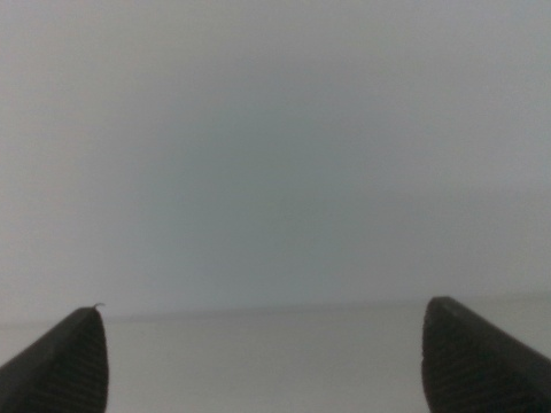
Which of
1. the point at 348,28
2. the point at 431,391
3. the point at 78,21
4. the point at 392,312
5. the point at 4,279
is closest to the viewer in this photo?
the point at 431,391

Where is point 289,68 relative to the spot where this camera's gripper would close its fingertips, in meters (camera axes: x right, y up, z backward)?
(0.016, 0.176, -0.434)

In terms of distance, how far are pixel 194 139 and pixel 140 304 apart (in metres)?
0.24

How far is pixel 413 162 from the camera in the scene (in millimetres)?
632

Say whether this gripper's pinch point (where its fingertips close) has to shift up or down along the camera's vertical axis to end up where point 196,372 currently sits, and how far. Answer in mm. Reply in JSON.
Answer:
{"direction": "down", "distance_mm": 164}

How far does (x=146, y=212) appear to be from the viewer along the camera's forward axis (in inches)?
23.84

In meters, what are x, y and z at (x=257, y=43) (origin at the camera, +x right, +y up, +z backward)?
(-0.018, 0.168, -0.535)

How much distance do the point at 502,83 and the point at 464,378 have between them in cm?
57.1

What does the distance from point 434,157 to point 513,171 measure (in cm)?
10.9

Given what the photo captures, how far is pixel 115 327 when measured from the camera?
0.66 m

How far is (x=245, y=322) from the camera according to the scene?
67.7 centimetres

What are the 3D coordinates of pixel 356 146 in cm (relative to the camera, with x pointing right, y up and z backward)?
(9.4, 7.0, -61.0)

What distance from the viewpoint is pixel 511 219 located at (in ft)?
2.29

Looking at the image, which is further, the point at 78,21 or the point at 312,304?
the point at 312,304

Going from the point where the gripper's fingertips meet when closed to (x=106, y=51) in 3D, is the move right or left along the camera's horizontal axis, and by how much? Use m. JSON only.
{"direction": "left", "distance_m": 0.168}

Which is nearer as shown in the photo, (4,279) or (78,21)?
(78,21)

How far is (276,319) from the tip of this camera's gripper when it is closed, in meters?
0.58

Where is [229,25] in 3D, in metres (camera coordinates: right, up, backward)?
(-0.047, 0.182, -0.523)

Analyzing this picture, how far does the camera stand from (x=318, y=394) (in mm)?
582

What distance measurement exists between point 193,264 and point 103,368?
547 mm

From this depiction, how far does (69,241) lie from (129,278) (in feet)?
0.29

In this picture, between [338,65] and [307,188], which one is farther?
[307,188]

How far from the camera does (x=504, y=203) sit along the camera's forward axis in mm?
683

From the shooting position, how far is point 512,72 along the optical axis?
59.4 cm

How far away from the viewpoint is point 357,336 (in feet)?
2.18

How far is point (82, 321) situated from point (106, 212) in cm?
51.6

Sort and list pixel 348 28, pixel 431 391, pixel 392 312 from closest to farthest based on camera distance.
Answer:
pixel 431 391
pixel 348 28
pixel 392 312
